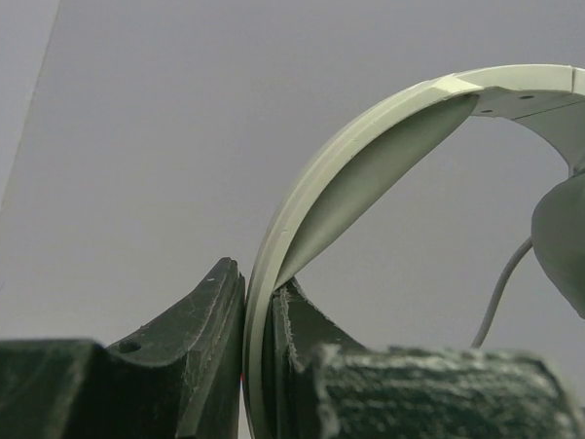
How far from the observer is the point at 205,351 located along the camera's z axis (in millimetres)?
74

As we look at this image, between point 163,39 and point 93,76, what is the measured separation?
96mm

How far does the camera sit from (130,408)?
4.5 cm

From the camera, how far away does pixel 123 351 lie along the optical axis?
0.069 metres

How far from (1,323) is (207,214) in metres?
0.421

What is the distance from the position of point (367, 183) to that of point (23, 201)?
1.895 ft

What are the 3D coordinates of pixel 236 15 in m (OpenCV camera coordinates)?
(-0.060, -0.215, 0.441)

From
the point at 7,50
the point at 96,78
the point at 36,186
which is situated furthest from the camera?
the point at 36,186

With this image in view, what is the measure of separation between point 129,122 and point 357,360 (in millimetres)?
514

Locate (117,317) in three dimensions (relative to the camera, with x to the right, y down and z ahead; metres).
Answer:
(-0.263, 0.148, 0.616)

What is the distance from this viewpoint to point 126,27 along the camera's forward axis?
454mm

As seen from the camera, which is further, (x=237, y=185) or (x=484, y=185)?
(x=237, y=185)

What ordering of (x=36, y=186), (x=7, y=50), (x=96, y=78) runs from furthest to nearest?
(x=36, y=186), (x=96, y=78), (x=7, y=50)

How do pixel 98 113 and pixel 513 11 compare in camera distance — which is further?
pixel 98 113

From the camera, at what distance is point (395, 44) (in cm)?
44.0

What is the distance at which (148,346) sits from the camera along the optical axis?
7.3 cm

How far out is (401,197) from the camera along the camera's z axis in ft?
1.579

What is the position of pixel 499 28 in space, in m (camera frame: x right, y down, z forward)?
(0.207, -0.190, 0.429)

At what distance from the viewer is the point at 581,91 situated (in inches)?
4.96

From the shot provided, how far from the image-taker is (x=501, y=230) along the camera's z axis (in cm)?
48.3

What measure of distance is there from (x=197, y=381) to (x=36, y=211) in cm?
59.5

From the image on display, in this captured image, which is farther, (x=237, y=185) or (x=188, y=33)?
(x=237, y=185)

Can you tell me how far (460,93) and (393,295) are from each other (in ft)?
1.375
